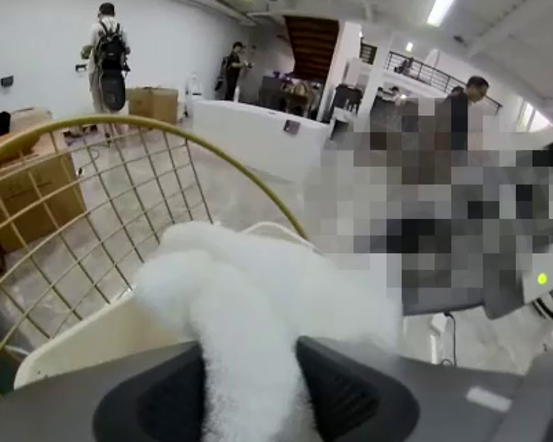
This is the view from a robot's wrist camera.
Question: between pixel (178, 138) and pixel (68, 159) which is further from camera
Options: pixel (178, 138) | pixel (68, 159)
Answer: pixel (178, 138)

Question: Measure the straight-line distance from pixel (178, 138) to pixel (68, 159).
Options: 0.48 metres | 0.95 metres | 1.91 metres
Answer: 1.91 metres

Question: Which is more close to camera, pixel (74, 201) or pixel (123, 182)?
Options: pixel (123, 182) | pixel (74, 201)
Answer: pixel (74, 201)

